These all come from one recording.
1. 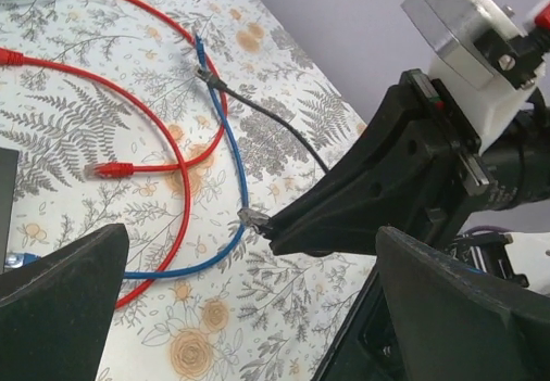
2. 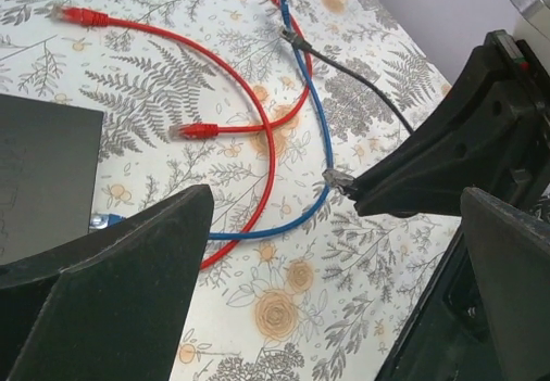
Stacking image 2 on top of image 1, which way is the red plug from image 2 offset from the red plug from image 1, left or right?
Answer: right
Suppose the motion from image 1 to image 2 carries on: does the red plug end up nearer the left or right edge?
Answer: right
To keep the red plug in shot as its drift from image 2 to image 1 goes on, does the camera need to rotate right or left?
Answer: left
